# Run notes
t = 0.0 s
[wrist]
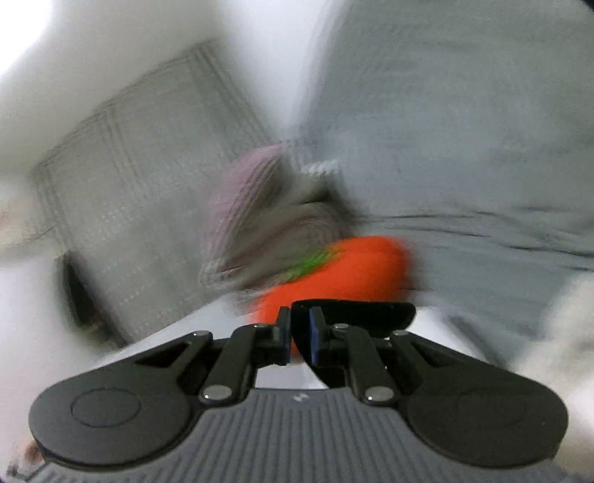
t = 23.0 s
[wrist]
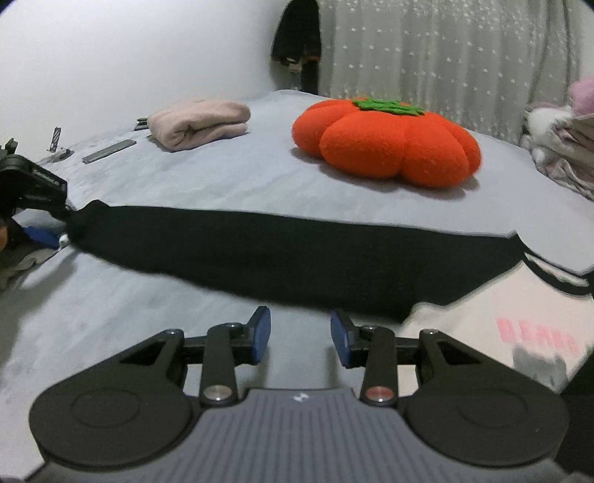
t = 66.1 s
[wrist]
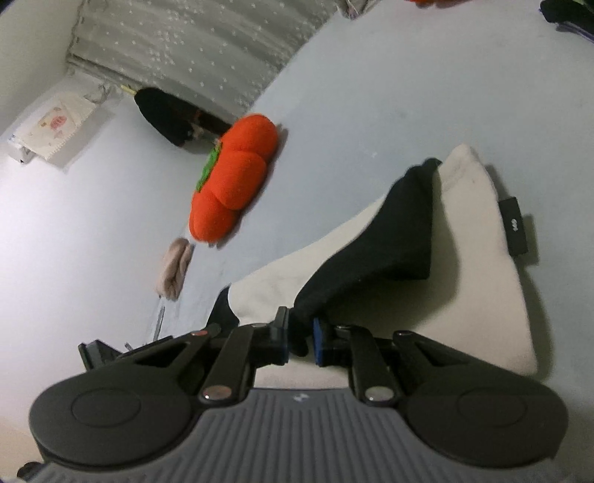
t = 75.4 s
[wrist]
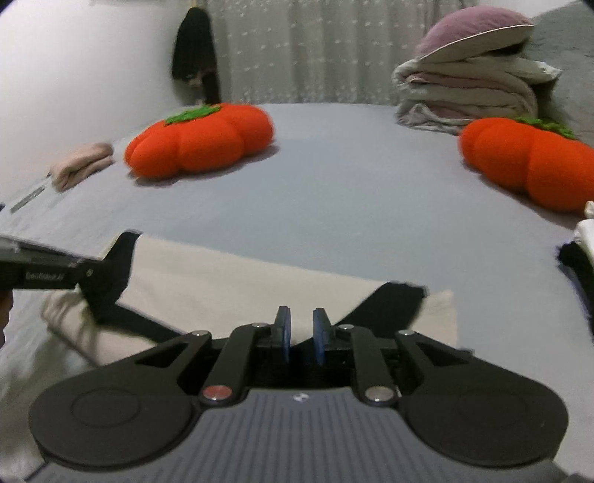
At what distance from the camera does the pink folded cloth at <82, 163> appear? 62.3 centimetres
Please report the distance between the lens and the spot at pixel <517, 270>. 23.7 centimetres
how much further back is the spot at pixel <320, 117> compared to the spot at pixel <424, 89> 24.2 centimetres
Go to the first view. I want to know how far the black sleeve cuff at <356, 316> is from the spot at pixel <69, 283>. 299.1 centimetres
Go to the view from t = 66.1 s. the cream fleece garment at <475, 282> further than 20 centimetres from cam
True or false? False
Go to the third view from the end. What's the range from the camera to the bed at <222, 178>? 41.4 centimetres
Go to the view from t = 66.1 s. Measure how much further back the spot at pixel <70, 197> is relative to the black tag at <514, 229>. 155.2 centimetres
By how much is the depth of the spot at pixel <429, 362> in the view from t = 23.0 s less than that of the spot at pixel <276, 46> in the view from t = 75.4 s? 190.0 centimetres
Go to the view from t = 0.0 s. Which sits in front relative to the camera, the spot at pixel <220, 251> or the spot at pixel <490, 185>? The spot at pixel <490, 185>
